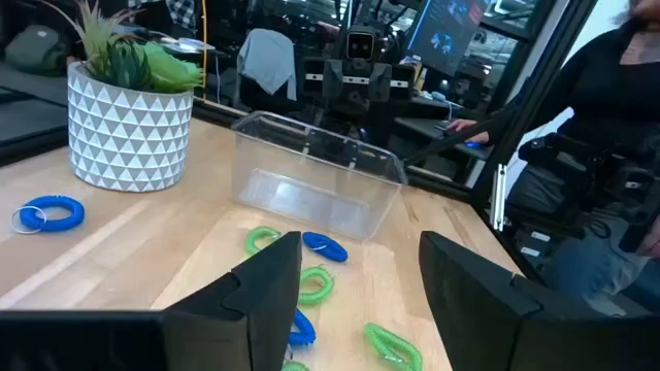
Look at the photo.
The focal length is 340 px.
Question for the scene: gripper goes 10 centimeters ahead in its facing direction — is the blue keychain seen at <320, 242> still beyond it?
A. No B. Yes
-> B. Yes
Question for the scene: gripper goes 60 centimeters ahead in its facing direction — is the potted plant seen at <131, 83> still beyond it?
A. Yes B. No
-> B. No
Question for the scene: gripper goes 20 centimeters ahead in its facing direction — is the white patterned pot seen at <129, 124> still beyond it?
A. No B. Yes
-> B. Yes
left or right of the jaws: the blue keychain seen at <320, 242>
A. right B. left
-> B. left
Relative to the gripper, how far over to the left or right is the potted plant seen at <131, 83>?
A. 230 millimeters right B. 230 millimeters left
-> B. 230 millimeters left
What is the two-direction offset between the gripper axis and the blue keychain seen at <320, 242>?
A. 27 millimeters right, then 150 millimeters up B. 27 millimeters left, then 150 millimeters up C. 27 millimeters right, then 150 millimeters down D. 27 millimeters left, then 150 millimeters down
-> D. 27 millimeters left, then 150 millimeters down
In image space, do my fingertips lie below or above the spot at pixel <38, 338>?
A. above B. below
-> A. above
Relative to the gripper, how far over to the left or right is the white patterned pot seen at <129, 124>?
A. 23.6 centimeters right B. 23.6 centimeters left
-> B. 23.6 centimeters left
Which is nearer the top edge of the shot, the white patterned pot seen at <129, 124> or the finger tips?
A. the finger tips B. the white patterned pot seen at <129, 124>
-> B. the white patterned pot seen at <129, 124>
